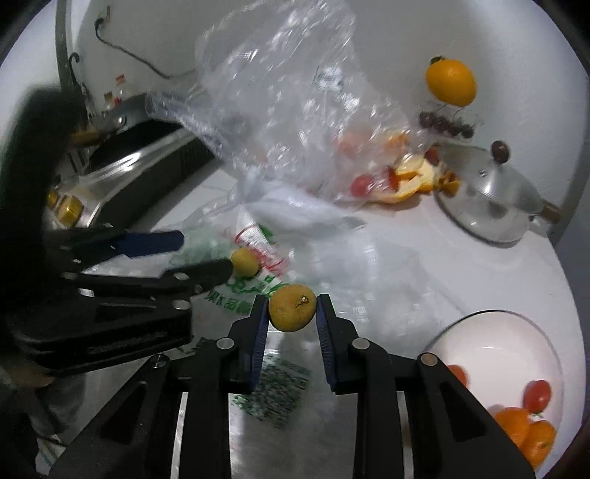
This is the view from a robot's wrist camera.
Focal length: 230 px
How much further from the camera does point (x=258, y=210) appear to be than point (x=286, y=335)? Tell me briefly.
It's 0.027 m farther away.
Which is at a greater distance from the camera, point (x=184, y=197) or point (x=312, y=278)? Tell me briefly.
I'd go with point (x=184, y=197).
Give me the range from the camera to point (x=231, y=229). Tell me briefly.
It's 0.203 m away.
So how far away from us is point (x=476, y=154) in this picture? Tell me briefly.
That's 0.210 m.
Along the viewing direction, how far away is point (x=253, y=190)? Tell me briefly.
0.183 m or so.
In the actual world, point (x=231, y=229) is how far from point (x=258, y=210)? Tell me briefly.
It comes to 0.036 m.
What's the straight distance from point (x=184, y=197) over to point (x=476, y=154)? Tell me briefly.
They're about 0.426 m apart.
